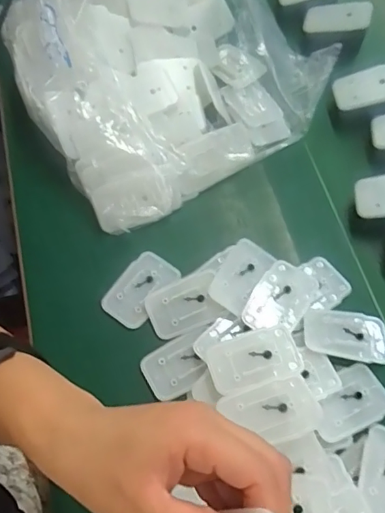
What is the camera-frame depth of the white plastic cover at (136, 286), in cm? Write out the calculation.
Opposite edges: (163, 259), (116, 320)
Physical size parallel to the image plane ≈ 7.1 cm
Size in the image = √((163 - 116)² + (320 - 259)²) = 77 px
Focal length ≈ 500 px
Depth = focal length × physical size / size in the image = 500 × 7.1 / 77 = 46.1 cm
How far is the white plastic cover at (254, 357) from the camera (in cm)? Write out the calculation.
Opposite edges: (209, 373), (297, 347)
Physical size parallel to the image plane ≈ 7.2 cm
Size in the image = √((297 - 209)² + (373 - 347)²) = 92 px
Depth = focal length × physical size / size in the image = 500 × 7.2 / 92 = 39.1 cm
